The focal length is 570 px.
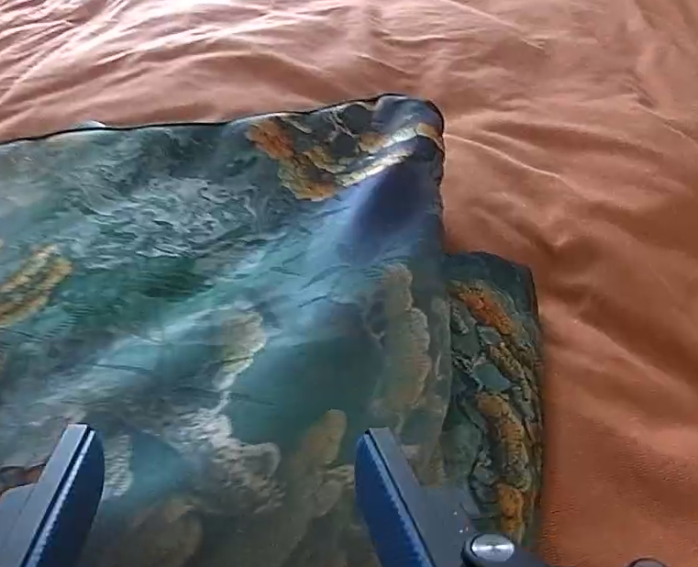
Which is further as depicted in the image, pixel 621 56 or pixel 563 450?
pixel 621 56

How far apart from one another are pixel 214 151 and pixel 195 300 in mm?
94

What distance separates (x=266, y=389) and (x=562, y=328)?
150 millimetres

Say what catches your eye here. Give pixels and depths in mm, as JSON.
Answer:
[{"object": "orange duvet", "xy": [695, 221], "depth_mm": 293}, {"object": "folded green garment", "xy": [72, 312], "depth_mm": 180}]

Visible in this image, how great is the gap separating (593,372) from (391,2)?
1.683 ft

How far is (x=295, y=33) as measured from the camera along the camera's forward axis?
503 mm

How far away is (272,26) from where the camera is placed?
0.521 m

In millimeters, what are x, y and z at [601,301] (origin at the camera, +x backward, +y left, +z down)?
(-251, -122, 8)

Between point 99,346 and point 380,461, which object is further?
point 99,346

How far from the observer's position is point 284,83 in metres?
0.424

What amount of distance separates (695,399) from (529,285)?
3.79 inches

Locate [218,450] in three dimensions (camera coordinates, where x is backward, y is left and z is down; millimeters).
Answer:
(-138, 32, 43)

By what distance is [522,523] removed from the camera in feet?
0.531

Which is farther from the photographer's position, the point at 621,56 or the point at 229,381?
the point at 621,56

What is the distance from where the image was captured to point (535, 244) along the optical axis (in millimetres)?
281

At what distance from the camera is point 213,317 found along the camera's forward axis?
175 millimetres

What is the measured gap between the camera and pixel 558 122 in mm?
374

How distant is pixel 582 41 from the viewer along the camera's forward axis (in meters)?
0.502
